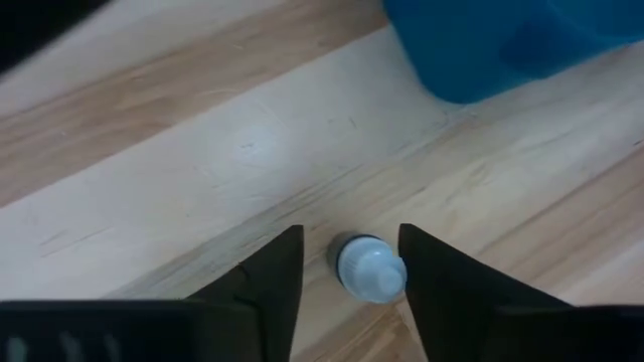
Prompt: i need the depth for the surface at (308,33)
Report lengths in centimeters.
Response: Roughly 13.2 cm.

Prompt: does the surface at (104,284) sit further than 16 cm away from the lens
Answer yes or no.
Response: No.

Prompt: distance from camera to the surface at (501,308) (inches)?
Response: About 2.2 in from the camera.

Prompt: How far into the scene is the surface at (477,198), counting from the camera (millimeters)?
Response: Roughly 135 mm from the viewpoint.

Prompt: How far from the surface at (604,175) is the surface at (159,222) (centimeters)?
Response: They're about 18.8 cm apart.

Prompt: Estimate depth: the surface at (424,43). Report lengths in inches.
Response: The camera is 4.7 in from the surface at (424,43).

